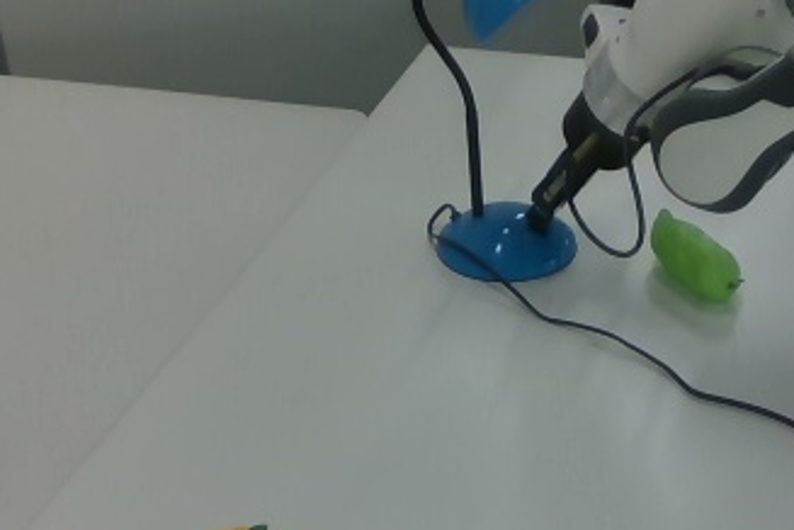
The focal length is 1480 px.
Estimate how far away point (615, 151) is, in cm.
131.4
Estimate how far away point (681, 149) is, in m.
1.147
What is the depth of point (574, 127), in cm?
132.0
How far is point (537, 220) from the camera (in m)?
1.442
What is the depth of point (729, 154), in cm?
113.0
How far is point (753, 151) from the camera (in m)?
1.123
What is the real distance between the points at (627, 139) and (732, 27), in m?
0.157
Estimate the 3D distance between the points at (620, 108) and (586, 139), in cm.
5.9
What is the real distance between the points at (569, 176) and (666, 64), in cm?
16.8
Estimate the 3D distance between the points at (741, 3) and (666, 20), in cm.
6.2
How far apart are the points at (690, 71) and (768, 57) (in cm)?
6.7
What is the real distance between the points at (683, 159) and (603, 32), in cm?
19.3
